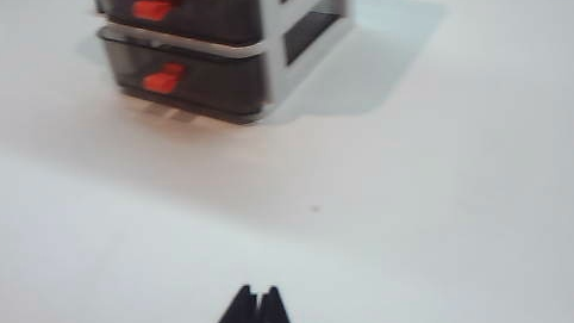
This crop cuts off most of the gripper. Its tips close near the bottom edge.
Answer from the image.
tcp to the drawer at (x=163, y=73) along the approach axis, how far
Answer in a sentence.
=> The fingertips would draw level with the drawer at (x=163, y=73) after a forward move of 10.2 inches.
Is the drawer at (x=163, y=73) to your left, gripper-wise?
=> Yes.
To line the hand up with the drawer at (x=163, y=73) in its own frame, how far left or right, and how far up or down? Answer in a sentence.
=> To center the drawer at (x=163, y=73) on the tool axis, the gripper moves 3.8 inches to the left and 3.8 inches down.
